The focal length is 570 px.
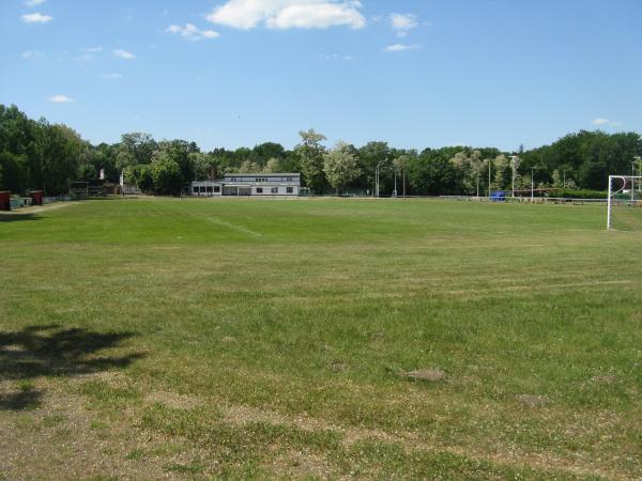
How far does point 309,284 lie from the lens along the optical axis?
45.7 ft

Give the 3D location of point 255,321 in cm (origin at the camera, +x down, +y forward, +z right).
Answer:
(143, 1006, -117)

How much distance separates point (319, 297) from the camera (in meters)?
12.2

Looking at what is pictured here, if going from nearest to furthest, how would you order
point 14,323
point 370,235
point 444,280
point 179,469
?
point 179,469 < point 14,323 < point 444,280 < point 370,235

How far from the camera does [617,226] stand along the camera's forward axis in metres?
37.3

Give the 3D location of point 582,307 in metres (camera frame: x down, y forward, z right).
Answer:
(1.29, 10.95, 5.04)

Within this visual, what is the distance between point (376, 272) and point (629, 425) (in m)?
10.7

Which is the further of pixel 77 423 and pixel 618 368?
pixel 618 368

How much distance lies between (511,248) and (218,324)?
55.3 feet

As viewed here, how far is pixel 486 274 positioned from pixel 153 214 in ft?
150

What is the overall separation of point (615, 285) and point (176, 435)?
454 inches

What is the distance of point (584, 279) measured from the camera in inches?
568

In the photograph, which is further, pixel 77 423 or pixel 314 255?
pixel 314 255

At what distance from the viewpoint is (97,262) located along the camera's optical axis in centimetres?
1870

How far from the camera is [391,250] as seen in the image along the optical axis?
902 inches

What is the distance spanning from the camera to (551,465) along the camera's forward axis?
489cm

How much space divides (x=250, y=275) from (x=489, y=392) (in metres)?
9.90

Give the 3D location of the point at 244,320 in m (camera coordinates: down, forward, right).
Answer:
(1.42, 10.13, -1.36)

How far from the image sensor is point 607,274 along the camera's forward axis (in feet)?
50.4

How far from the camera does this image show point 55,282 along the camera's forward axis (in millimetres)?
14188

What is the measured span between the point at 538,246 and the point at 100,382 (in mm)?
21437

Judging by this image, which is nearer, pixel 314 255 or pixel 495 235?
pixel 314 255

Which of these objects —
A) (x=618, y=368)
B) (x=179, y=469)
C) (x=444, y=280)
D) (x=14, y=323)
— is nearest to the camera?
(x=179, y=469)
